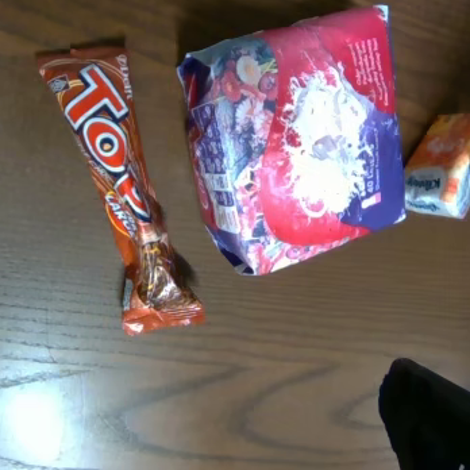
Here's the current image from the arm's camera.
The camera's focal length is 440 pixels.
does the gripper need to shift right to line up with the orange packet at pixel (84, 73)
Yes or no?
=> no
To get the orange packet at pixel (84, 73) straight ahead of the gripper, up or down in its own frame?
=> up
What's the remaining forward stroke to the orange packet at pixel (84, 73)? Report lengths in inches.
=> 6.9 in
